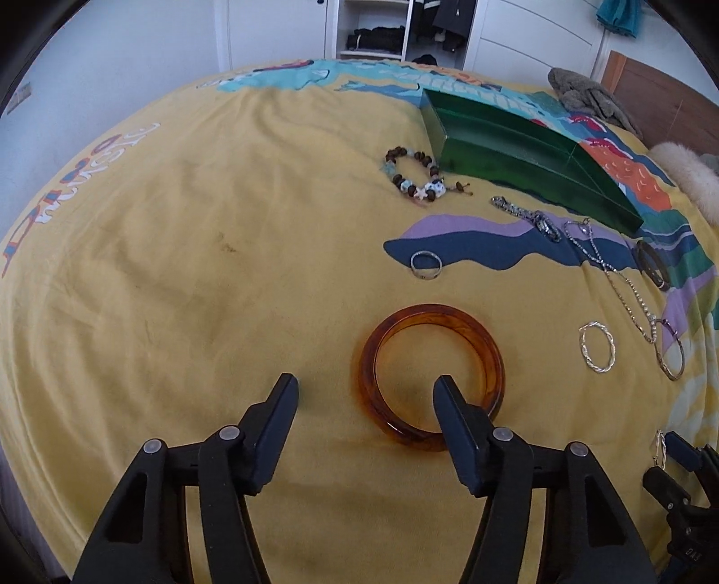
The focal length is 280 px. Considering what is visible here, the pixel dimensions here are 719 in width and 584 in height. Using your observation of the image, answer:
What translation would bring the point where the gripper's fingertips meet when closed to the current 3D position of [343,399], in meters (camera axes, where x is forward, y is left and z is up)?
(-0.008, 0.010, -0.008)

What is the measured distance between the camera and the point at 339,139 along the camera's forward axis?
248 millimetres

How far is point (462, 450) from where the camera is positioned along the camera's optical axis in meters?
0.075

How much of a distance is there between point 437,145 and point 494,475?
0.263m

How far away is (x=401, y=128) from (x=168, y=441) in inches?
14.00

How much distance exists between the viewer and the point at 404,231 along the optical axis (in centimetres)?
18.4

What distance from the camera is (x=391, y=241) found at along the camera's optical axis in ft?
0.587

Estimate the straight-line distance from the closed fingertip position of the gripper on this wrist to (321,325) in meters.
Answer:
0.035

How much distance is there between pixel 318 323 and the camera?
142 mm

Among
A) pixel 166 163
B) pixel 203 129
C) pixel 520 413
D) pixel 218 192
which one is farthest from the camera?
pixel 203 129

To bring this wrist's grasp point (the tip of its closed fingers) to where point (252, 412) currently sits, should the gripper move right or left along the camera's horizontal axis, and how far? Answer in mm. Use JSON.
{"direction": "left", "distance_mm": 39}

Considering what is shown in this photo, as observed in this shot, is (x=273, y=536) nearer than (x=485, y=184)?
Yes

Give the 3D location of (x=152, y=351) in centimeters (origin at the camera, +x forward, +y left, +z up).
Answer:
(11.8, 11.8, -2.5)

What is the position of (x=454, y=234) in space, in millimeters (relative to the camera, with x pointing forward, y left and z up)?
(185, -63, 51)

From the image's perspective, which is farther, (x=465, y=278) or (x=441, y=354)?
(x=465, y=278)

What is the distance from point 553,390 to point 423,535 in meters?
0.105

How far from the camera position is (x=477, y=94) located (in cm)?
44.7

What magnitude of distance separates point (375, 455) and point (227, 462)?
0.068 m

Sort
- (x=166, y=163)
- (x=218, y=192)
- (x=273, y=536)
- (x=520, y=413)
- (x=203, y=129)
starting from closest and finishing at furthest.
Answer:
(x=273, y=536)
(x=520, y=413)
(x=218, y=192)
(x=166, y=163)
(x=203, y=129)

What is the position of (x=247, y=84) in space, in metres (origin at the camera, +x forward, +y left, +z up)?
(0.412, 0.254, 0.479)

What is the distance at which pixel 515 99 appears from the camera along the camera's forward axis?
1.757ft

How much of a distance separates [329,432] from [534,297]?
15.2 cm

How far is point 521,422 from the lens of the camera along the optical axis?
4.60 inches

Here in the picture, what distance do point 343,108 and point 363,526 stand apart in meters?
0.424

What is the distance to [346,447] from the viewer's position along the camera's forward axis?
11.1 centimetres

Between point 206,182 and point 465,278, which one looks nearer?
point 465,278

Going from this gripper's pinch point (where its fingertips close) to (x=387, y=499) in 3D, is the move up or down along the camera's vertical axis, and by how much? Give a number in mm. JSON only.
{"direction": "down", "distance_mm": 49}
